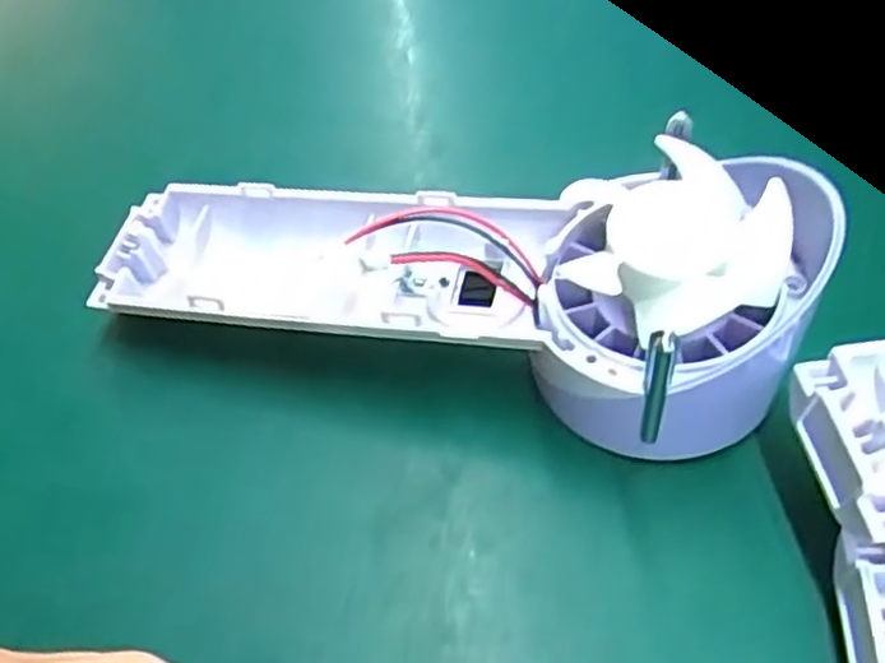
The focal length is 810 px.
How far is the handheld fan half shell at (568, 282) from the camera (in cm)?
19.5
